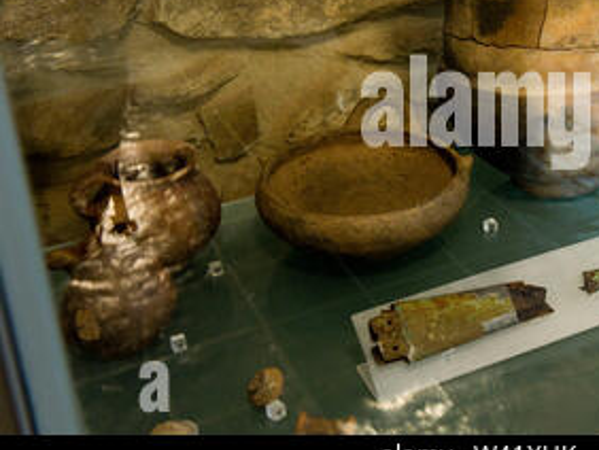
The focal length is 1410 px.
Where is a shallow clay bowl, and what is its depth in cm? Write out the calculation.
Pixel: (362, 196)
Opposite edges: (255, 200), (466, 189)
Span in pixels = sqrt((466 - 255)^2 + (200 - 189)^2) = 211 px
True span: about 21.1 cm
Distance = focal length * true span / span in pixels = 1410 * 21.1 / 211 = 141.0 cm
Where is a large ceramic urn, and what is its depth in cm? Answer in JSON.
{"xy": [559, 15], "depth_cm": 135.0}
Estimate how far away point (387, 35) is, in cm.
156.8
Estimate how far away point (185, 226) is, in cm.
130.4
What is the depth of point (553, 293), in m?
1.34
